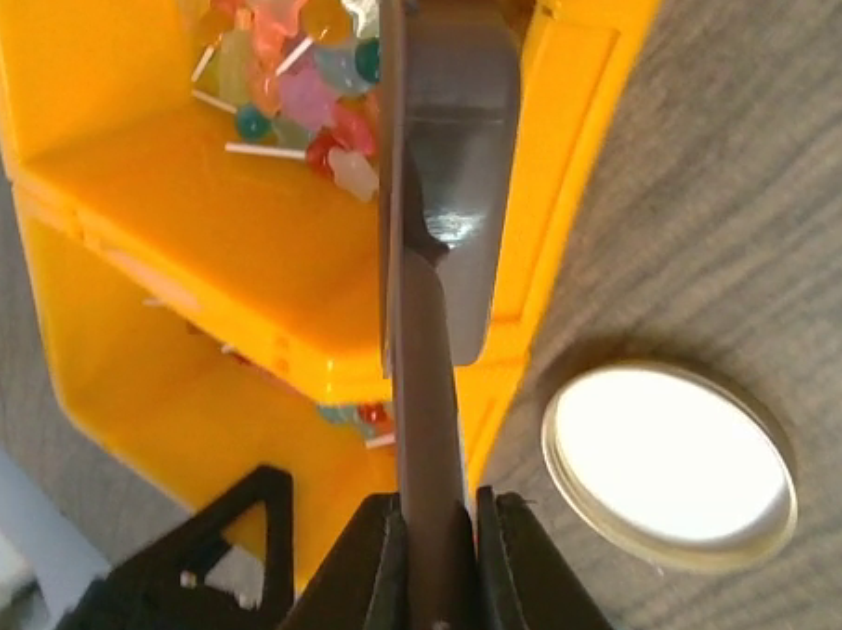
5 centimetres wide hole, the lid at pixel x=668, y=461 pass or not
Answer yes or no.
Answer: No.
